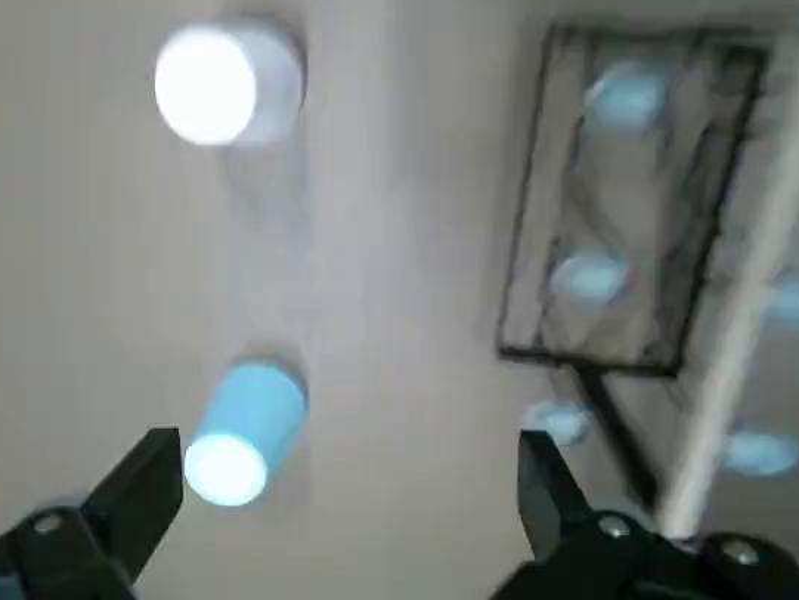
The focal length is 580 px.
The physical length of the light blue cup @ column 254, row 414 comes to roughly 11 cm.
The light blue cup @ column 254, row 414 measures 7 cm across.
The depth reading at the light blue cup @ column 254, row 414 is 41 cm.
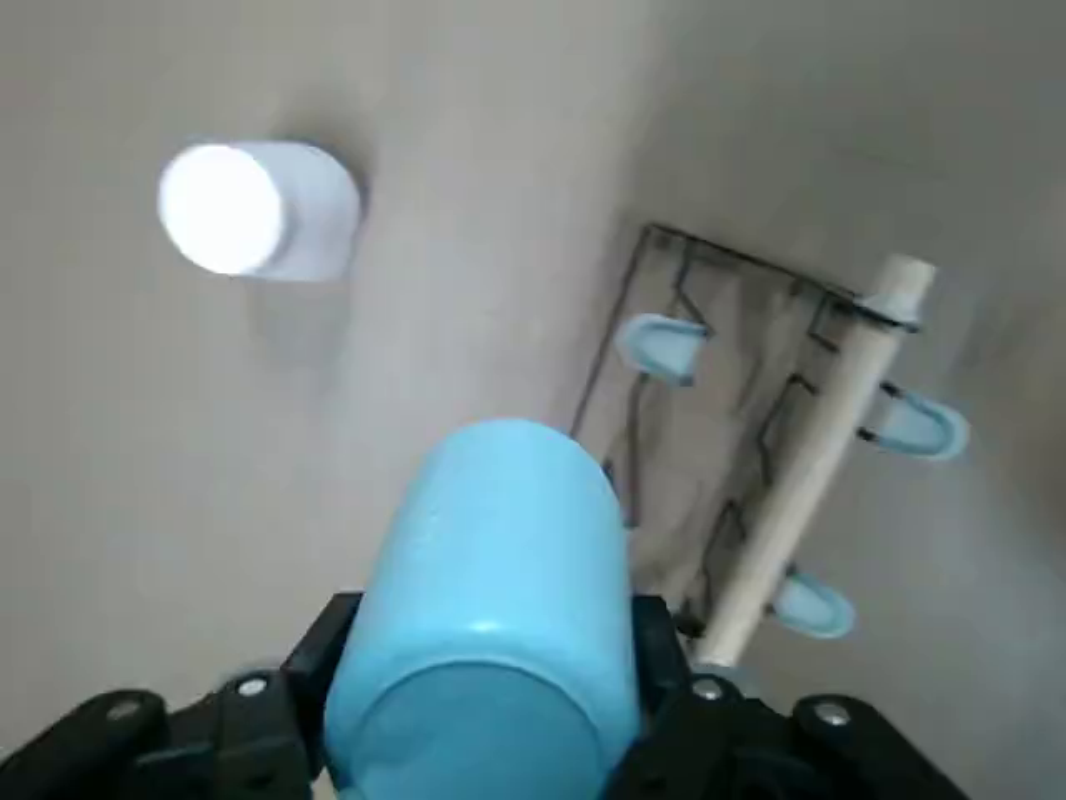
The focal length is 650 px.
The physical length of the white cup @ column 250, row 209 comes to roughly 10 cm.
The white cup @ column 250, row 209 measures 6 cm across.
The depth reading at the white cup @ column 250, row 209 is 29 cm.
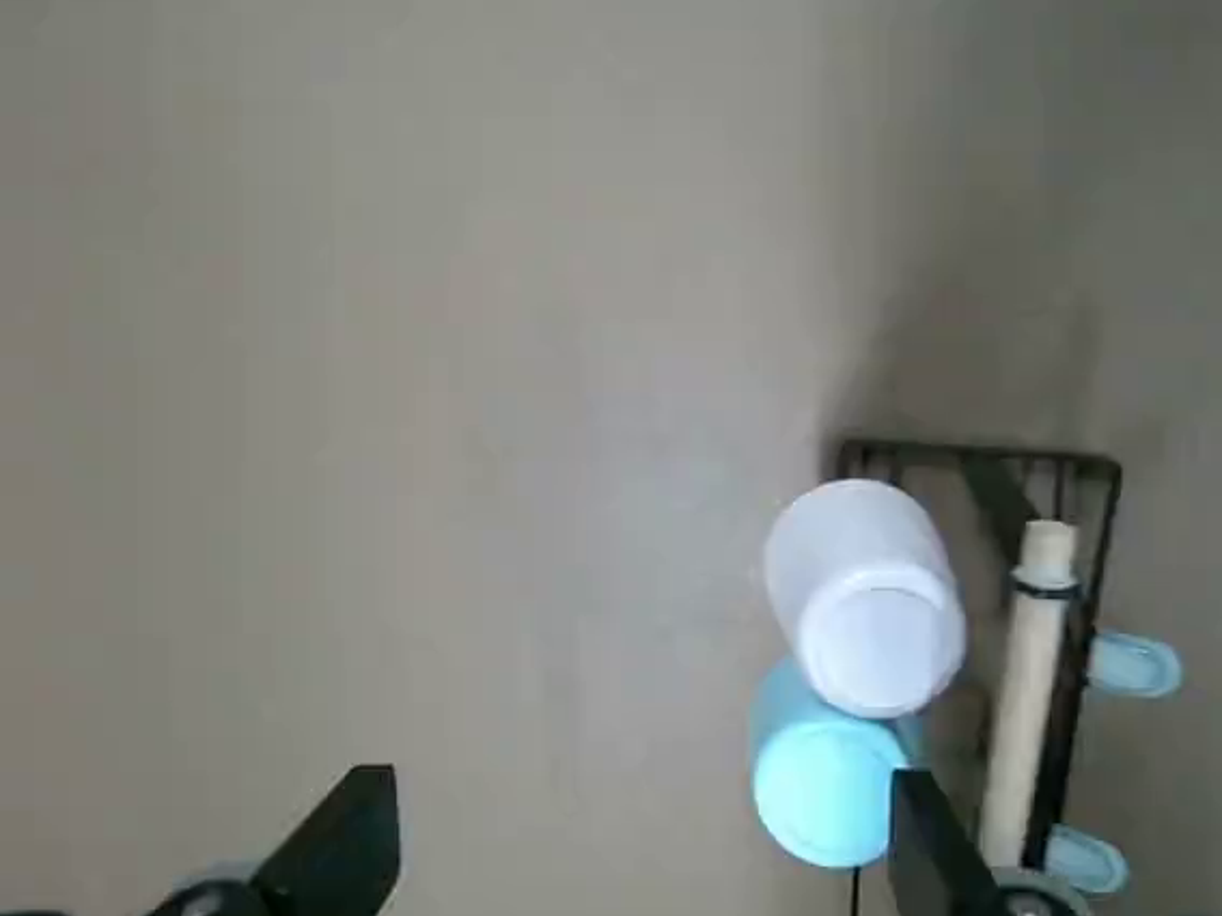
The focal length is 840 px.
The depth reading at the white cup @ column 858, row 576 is 27 cm.
